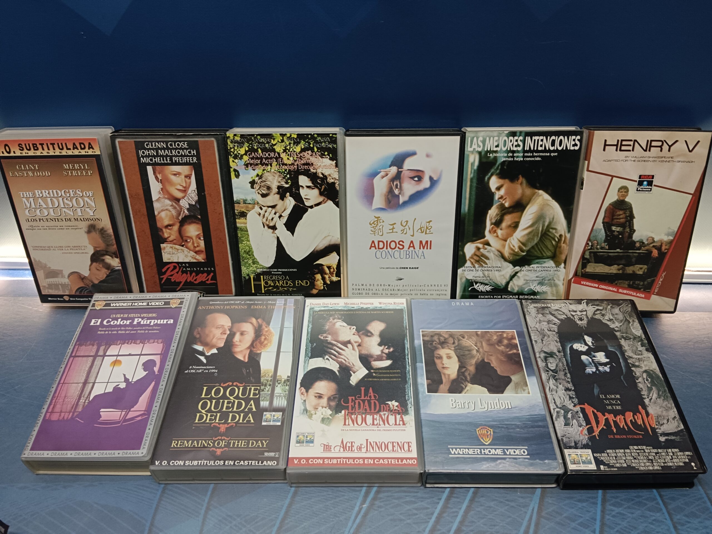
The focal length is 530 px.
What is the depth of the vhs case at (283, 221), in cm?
62.0
